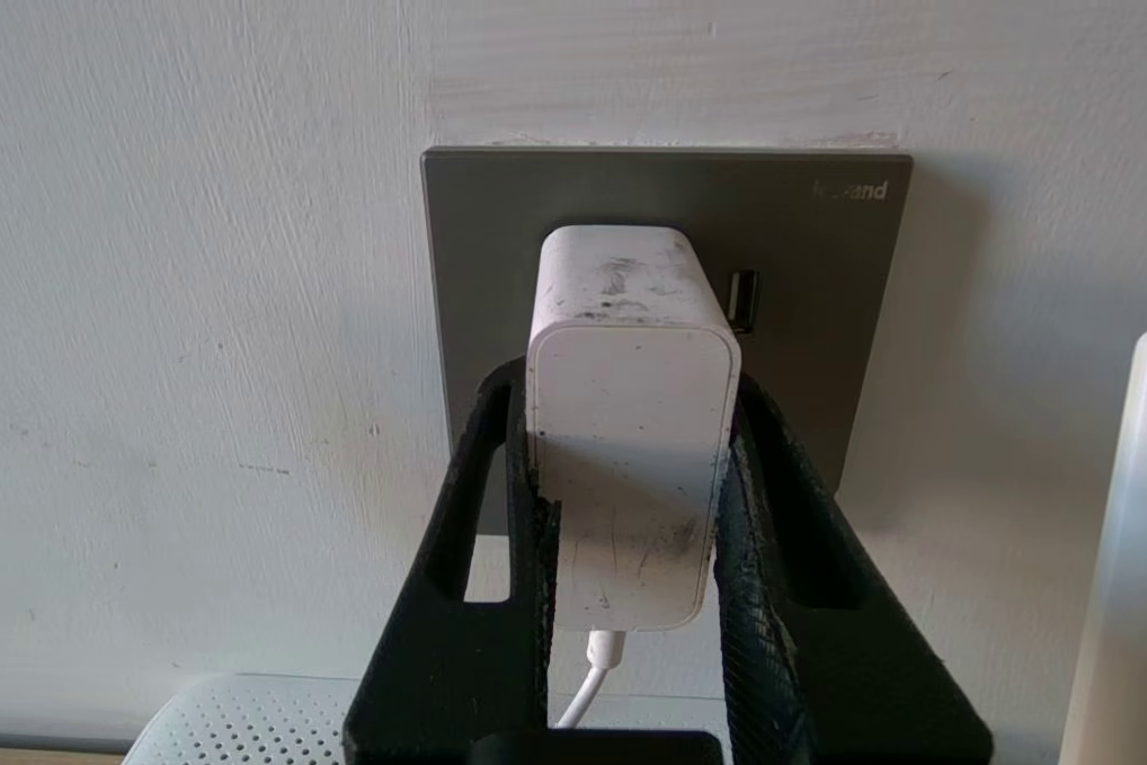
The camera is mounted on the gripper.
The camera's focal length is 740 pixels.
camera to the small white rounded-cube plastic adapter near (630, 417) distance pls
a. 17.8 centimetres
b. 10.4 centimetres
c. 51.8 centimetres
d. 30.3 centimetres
b
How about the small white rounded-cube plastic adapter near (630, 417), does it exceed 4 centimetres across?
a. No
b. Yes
a
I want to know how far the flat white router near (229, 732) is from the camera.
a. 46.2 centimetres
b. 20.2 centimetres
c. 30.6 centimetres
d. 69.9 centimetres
b
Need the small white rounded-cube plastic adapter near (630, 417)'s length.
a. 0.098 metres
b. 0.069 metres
b
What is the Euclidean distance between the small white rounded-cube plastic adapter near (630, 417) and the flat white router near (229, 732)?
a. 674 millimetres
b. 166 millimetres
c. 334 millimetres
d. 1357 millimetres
b
